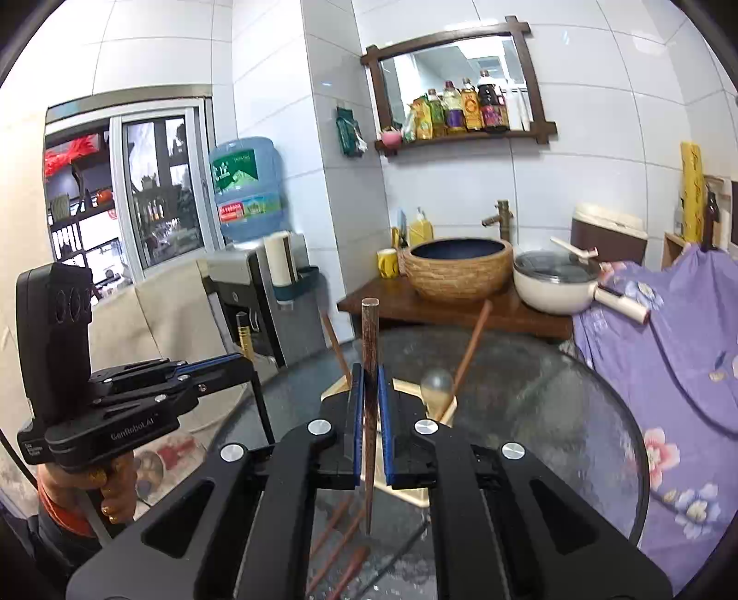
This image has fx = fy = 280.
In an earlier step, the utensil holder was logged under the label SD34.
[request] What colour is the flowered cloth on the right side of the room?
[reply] The flowered cloth is purple.
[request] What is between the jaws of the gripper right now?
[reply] A thin brown wooden stick or handle
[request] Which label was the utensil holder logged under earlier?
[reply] SD34
[request] Is the wooden handle located at (473, 344) more distant from the camera than 18 inches?
[reply] No
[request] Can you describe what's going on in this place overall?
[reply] This looks like a kitchen area with white tiled walls, a round basin with a tap on a wooden counter, and a shelf of bottles in front of a mirror. A black gripper is in front of a round glass table, and another handheld device is being held by a person on the left. A water dispenser stands near an window.
